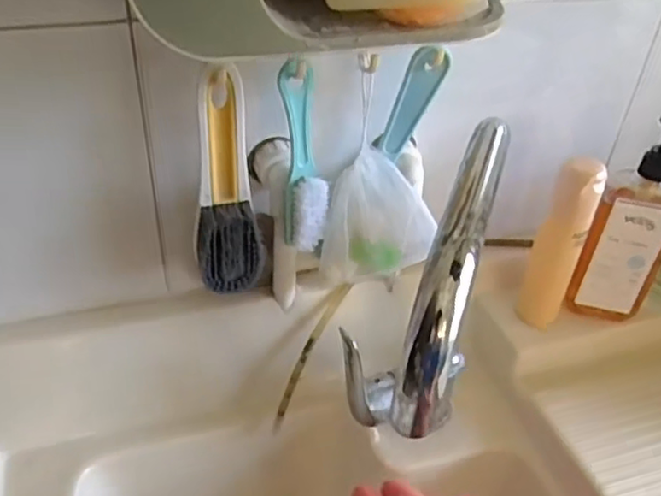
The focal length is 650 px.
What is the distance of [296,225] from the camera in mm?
517

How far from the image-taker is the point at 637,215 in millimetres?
575

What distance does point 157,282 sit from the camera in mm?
581

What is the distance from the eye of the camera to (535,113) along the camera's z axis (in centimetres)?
65.3

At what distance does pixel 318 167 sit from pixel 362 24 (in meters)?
0.16

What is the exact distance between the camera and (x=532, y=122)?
656mm

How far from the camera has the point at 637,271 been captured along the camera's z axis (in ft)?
1.99

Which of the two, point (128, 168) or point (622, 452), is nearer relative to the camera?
point (128, 168)

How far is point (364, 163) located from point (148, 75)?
17.2cm

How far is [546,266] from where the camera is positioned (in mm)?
604

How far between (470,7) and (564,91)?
27.5 cm

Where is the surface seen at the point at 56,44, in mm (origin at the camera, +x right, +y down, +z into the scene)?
(-187, -138, 446)

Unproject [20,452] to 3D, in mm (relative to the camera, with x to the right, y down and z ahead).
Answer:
(-267, 176, 562)

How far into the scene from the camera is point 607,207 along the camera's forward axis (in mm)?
577

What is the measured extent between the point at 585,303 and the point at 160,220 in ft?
1.34

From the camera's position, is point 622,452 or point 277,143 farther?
point 622,452

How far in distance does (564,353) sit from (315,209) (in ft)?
1.15

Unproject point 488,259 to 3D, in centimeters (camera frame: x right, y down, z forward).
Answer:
(16.6, 1.2, 69.1)

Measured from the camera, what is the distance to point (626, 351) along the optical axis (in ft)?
2.22

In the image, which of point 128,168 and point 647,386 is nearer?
point 128,168

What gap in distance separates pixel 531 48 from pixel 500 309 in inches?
10.37

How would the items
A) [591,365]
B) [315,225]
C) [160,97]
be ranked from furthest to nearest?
[591,365]
[315,225]
[160,97]

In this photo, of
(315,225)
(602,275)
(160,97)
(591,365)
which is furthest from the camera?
(591,365)
